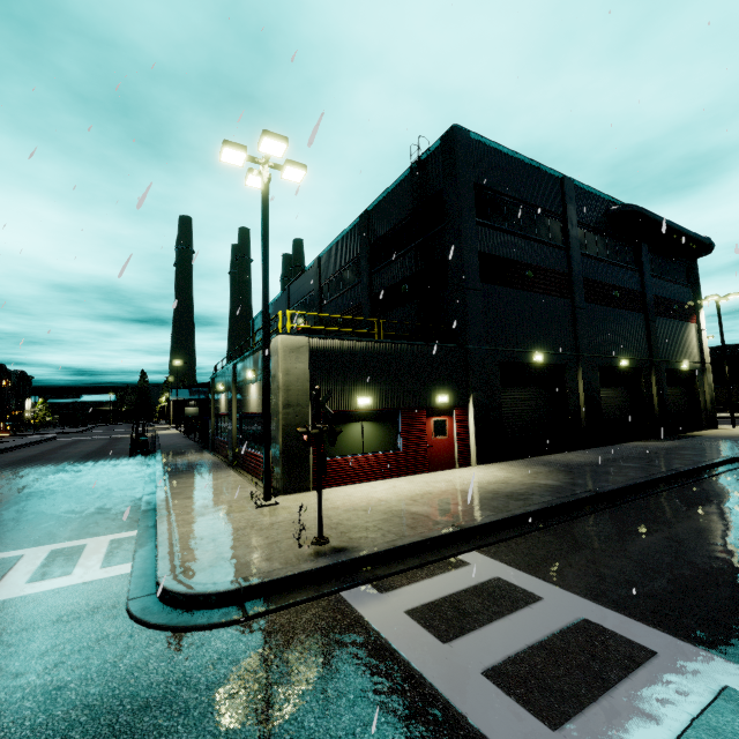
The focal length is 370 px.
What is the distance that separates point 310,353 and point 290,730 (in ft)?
31.8

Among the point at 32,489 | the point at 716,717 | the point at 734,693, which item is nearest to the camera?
the point at 716,717

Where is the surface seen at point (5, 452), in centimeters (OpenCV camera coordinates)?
(-3067, 695, 3111)

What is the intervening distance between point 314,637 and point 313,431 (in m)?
3.08

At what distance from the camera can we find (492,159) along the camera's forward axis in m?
17.9

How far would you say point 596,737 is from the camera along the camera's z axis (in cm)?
311

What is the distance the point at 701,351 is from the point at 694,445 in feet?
42.6

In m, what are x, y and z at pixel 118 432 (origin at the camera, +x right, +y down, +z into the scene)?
(-40.84, 10.23, 60.09)

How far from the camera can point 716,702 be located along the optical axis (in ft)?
11.2

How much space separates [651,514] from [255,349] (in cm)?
1298

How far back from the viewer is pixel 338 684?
3.81 m

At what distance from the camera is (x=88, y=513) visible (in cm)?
1083

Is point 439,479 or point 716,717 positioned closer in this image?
point 716,717

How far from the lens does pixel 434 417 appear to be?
1461 centimetres

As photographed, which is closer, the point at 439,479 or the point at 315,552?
the point at 315,552

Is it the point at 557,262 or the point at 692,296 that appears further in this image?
the point at 692,296

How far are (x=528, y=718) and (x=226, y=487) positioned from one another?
36.4 feet

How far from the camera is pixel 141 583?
19.9ft

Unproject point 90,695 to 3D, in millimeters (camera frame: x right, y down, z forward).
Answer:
(-2842, 3324, 3766)

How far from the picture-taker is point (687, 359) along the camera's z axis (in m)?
26.5

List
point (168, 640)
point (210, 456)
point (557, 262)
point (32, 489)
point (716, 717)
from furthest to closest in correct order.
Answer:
1. point (210, 456)
2. point (557, 262)
3. point (32, 489)
4. point (168, 640)
5. point (716, 717)

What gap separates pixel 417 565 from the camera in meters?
6.43

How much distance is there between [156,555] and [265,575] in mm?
2972
